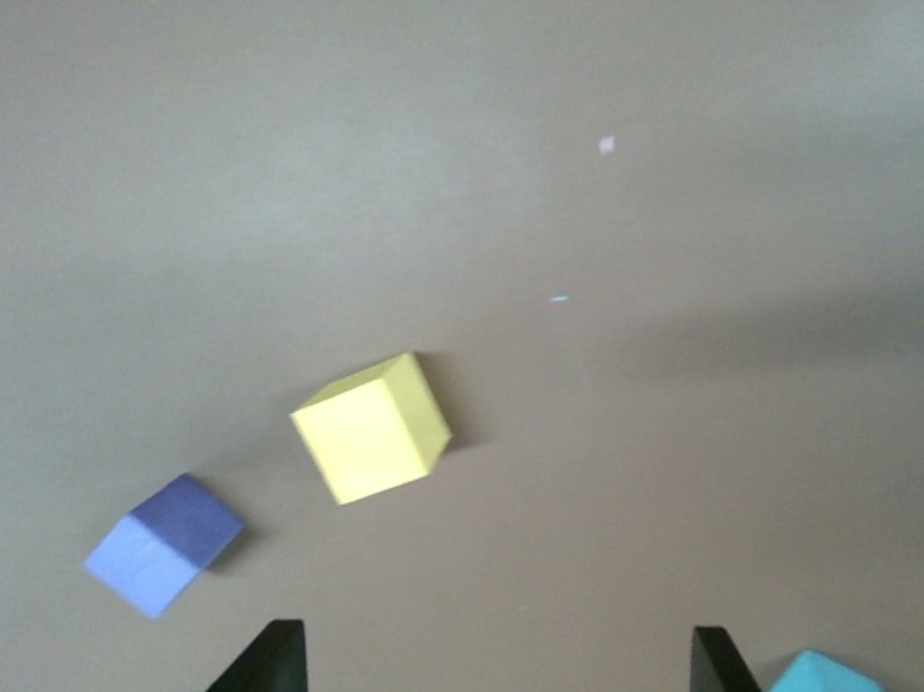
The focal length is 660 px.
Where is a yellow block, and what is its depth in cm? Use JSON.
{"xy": [375, 434], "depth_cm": 37.8}
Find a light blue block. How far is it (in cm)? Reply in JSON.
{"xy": [818, 684], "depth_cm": 44.2}
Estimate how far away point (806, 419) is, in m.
0.41
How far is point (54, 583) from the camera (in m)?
0.51
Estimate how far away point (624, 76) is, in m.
0.36
